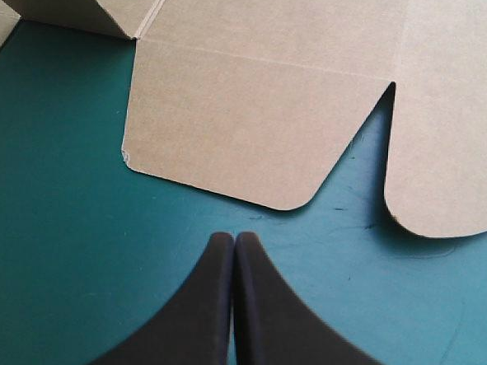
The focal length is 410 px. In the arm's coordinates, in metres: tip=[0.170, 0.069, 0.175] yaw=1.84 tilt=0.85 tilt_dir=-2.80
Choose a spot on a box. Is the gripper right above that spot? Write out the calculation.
Box: at (246, 116)
Going straight down, the gripper lands at: (243, 307)
Error right in the image: about 0.002 m
Error up in the image: about 0.117 m
Image right, in the arm's axes = (cos(yaw), sin(yaw)) = (cos(1.84), sin(1.84)) = (-0.266, 0.964)
Image up, in the arm's axes = (-sin(yaw), cos(yaw)) = (-0.964, -0.266)
Move = error right * image right + error up * image up = 0.002 * (-0.266, 0.964) + 0.117 * (-0.964, -0.266) = (-0.113, -0.029) m
Target = tip + move = (0.170, 0.069) + (-0.113, -0.029) = (0.057, 0.040) m
Distance to move = sqrt((-0.113)^2 + (-0.029)^2) = 0.117 m
Lined up (within 0.02 m)? 0.117 >= 0.02, so no
